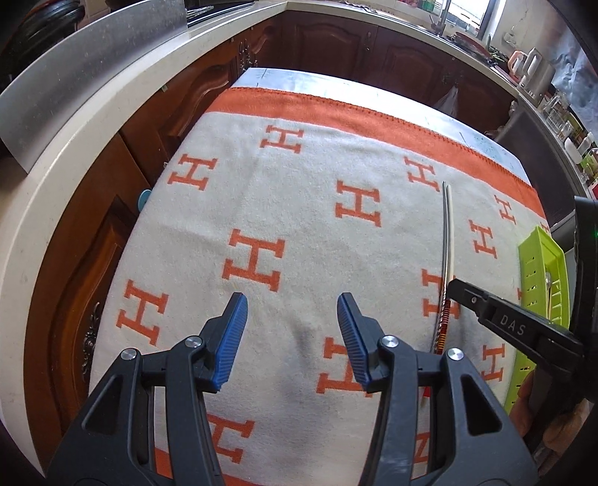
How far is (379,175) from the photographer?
23.5 cm

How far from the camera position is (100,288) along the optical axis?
0.670ft

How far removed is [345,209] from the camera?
0.211m

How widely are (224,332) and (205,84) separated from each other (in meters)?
0.420

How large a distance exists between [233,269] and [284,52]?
3.045ft

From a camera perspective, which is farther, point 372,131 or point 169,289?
point 372,131

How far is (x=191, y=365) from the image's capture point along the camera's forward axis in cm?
6.8

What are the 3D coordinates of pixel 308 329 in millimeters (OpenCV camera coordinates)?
(12, 71, 162)

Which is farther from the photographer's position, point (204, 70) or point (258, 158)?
point (204, 70)

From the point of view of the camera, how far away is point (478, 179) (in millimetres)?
258

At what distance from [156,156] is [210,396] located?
30.6cm

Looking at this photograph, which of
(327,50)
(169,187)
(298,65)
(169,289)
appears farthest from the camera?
(298,65)

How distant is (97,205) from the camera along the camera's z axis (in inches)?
7.30

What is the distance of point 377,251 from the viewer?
0.638ft

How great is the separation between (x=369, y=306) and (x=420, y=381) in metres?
0.111

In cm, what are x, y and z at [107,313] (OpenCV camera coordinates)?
(-16.7, 7.1, 14.8)

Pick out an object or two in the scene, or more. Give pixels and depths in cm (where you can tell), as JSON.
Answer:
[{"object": "pale countertop", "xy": [56, 180]}, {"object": "green tray", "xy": [535, 262]}, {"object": "chopsticks", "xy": [447, 239], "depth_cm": 20.5}, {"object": "cloth", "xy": [299, 209], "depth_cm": 20.7}]

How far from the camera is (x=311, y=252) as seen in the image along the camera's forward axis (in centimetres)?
18.9
